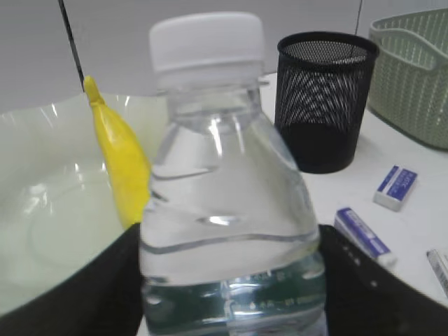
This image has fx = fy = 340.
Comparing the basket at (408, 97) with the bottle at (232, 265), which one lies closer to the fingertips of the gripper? the bottle
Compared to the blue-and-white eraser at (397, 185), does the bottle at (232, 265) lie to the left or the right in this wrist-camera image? left
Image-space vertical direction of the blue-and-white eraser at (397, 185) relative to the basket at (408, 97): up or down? down
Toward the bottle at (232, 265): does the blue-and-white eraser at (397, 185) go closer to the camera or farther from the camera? closer
